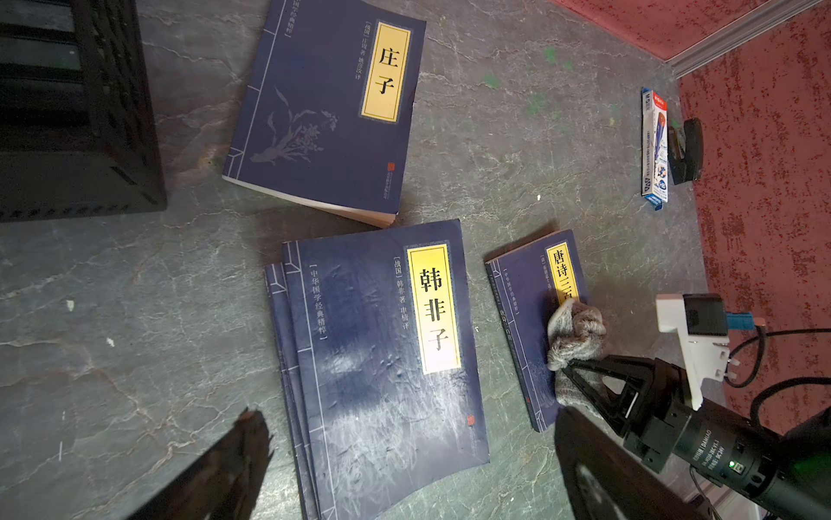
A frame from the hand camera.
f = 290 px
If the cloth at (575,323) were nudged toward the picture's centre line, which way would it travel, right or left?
left
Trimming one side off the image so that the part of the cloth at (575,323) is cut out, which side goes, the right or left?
right
